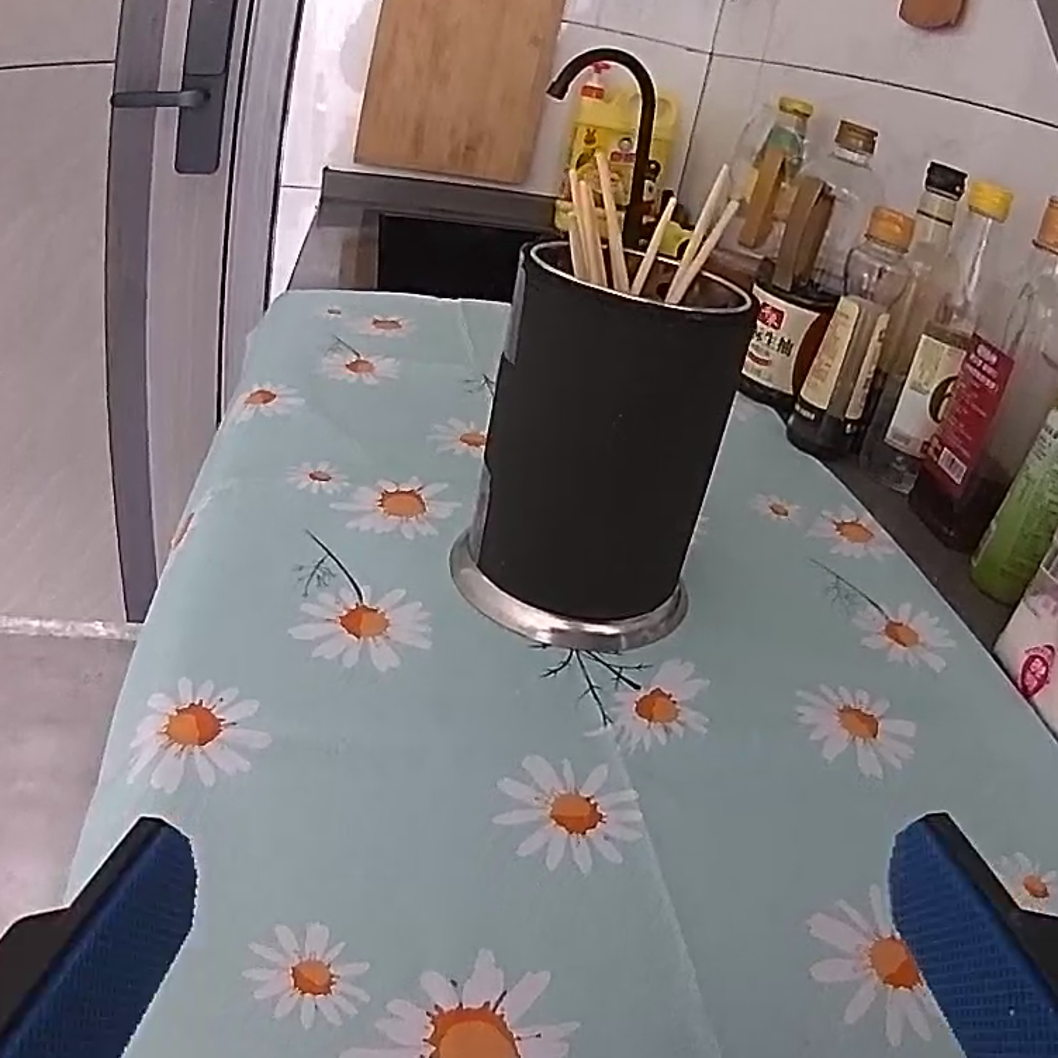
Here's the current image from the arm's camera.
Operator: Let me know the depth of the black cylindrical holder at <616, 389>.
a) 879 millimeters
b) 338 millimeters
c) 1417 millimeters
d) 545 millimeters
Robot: b
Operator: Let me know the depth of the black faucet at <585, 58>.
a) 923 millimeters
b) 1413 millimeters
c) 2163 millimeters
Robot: a
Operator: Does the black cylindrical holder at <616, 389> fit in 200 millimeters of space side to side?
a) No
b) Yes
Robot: b
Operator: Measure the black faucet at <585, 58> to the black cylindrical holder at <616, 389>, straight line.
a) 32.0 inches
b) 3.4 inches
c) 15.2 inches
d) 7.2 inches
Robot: a
